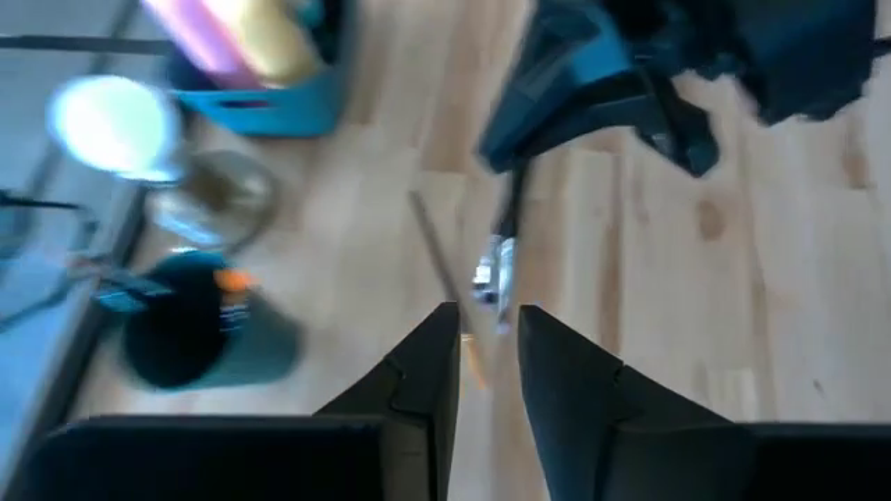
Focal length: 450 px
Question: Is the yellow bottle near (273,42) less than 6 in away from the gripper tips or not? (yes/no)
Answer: No.

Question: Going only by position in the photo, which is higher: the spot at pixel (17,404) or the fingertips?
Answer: The fingertips.

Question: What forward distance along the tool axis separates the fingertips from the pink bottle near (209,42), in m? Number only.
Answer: 0.270

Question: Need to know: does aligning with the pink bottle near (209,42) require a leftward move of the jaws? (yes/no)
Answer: Yes.

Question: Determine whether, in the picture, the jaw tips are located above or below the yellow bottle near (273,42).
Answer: Below.

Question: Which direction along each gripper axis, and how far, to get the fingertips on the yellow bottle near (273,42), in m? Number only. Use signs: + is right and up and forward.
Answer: (-0.139, 0.089, 0.263)

